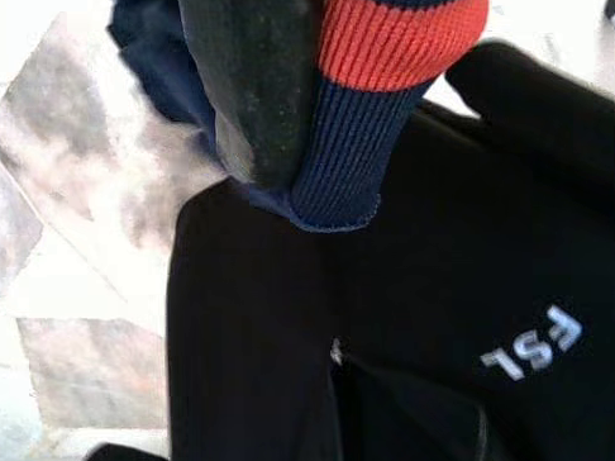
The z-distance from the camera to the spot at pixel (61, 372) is 33 inches.
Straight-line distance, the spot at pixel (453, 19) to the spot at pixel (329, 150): 1 inch.
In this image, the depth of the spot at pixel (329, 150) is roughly 3 inches.
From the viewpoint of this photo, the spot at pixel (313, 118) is 3 inches away.
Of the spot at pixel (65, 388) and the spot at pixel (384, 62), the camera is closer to the spot at pixel (384, 62).
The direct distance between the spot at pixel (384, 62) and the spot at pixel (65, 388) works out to 37 inches.
